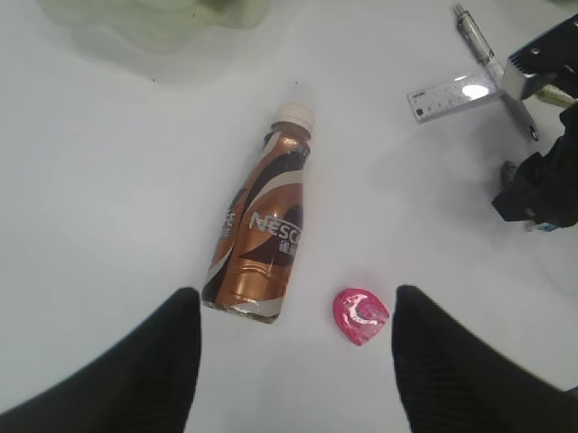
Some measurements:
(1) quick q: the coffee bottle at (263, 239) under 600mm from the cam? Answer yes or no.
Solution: Yes.
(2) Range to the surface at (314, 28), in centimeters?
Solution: 39.7cm.
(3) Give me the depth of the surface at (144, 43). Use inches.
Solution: 14.5in.
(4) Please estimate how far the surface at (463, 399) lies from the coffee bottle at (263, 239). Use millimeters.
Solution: 228mm.
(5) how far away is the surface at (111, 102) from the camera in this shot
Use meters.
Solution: 0.355m.
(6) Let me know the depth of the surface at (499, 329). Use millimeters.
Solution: 379mm.
